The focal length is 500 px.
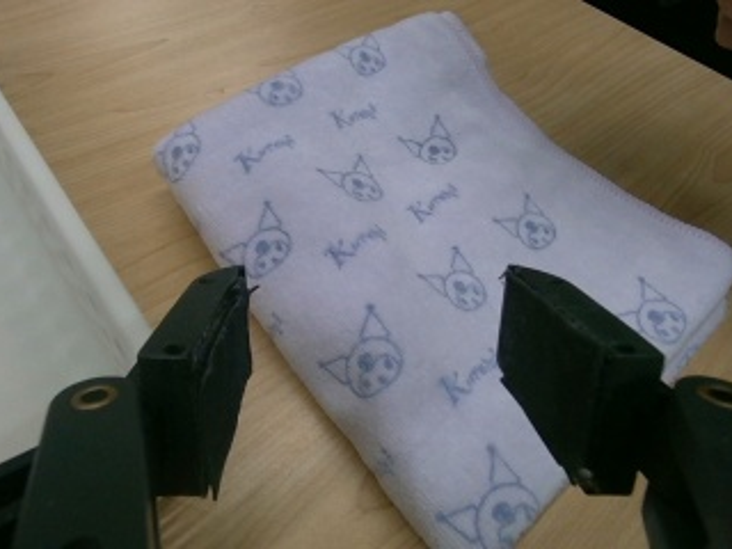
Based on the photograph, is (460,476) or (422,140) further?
(422,140)

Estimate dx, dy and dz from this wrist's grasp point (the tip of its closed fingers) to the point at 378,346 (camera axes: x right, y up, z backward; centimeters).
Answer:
(0.3, -1.8, -5.4)

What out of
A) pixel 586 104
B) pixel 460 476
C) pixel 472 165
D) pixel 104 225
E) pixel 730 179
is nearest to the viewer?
pixel 460 476

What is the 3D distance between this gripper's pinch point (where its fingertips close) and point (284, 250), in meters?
0.07

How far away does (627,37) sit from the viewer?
0.39 metres

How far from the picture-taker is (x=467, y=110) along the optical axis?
25.0 cm

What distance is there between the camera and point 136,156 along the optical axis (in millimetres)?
233

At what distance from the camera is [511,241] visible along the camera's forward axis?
0.21m

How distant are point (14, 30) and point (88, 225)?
6.71 inches

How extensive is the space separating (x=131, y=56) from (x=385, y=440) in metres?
0.26

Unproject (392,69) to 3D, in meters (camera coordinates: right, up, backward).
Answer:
(0.012, 0.100, -0.244)

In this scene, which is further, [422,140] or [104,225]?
[422,140]

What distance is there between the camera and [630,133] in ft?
1.02

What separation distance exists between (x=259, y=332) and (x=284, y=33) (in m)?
0.22

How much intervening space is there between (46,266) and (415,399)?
153mm

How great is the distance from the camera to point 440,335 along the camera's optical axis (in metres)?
0.17

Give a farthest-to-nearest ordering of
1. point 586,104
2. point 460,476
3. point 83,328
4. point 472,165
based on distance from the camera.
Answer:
point 586,104 > point 472,165 > point 83,328 > point 460,476

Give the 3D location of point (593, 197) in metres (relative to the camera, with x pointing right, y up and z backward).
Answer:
(0.103, 0.035, -0.235)

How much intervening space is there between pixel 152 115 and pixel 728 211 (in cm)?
31.1

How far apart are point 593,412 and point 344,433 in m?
0.11

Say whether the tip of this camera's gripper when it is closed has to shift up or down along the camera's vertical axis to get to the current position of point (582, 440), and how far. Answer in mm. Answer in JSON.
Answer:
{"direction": "down", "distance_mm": 18}

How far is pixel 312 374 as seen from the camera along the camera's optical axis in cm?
17.0

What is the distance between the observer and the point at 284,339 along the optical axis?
0.571 ft

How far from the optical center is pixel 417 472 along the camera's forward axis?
0.499 feet

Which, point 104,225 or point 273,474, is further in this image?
point 104,225

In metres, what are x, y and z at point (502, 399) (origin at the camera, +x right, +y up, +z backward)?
(0.045, -0.041, -0.169)

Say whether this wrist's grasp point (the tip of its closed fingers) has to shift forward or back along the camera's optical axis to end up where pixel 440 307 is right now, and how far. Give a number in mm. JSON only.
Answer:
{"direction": "forward", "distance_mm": 68}
